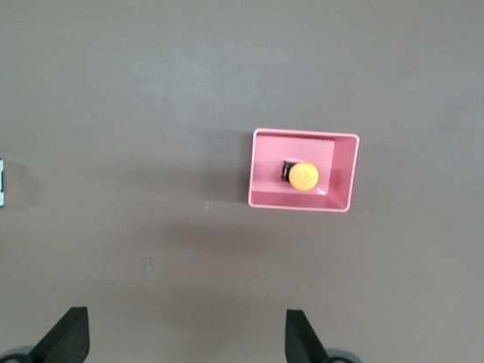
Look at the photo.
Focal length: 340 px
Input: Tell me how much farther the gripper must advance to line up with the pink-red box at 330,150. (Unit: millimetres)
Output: 373 millimetres
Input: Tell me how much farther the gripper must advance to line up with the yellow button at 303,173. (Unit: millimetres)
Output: 294 millimetres
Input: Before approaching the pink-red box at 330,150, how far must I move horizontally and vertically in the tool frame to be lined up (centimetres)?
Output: 20.0 centimetres right, 8.8 centimetres up
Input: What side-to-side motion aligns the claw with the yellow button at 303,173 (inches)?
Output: 5.3 inches right
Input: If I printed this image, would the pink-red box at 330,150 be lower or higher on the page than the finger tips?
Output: higher
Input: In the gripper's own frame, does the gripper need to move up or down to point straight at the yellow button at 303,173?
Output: up
